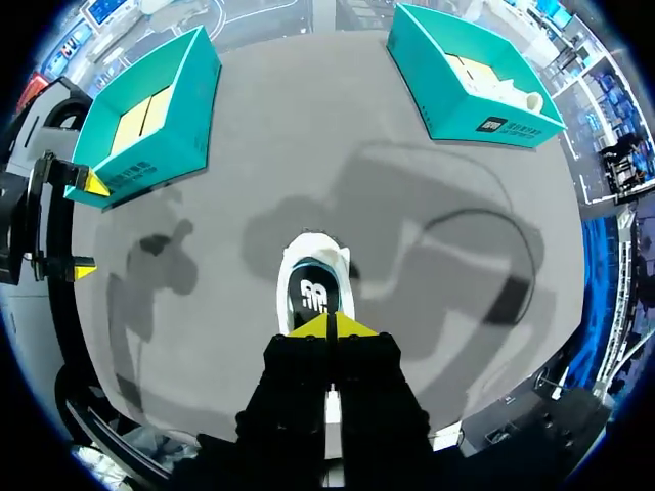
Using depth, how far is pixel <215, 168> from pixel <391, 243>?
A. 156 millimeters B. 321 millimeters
B
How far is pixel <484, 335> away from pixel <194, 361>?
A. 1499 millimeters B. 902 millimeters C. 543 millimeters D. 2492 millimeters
C
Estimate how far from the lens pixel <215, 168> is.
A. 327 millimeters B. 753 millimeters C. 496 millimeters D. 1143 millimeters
A
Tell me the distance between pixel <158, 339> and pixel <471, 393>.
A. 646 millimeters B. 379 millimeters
A
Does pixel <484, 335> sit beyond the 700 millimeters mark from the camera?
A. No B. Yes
A
